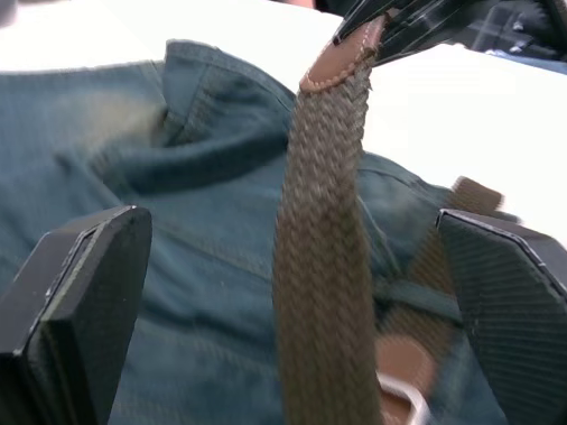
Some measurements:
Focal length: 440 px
Say whether point <239, 74> sits closer to the lens than the strap @ <325, 287> does. No
How far does point <145, 367> lie from the point of view of this shot in cm? No need to be exact. Digits only. 20
Please report the distance between the lens and point <313, 279>. Measure in cm. No need to be exact. Digits only. 12
